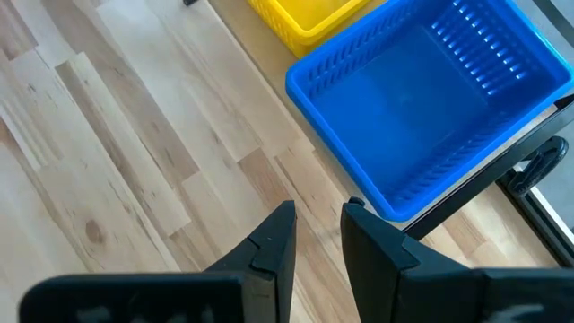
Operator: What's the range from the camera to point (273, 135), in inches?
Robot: 15.4 in.
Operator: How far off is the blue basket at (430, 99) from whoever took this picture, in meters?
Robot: 0.245 m.
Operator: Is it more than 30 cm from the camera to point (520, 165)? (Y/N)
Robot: Y.
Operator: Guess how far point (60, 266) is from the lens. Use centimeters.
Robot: 35.5 cm.
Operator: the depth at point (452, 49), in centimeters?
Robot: 24.5 cm.
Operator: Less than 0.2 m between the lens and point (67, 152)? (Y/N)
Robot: N.
